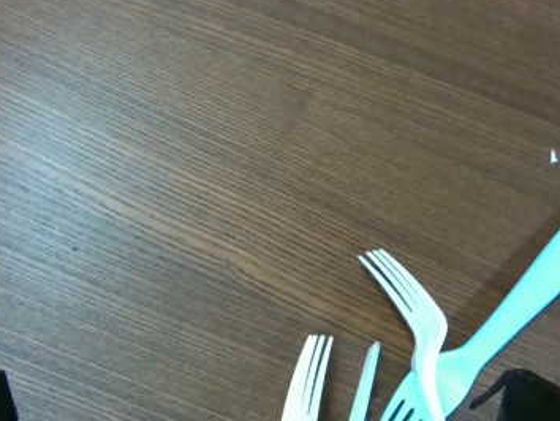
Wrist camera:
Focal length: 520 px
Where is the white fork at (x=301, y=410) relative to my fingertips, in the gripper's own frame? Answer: right: 0.8 in, down: 4.2 in and forward: 3.7 in
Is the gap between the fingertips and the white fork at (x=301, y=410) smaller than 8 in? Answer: yes
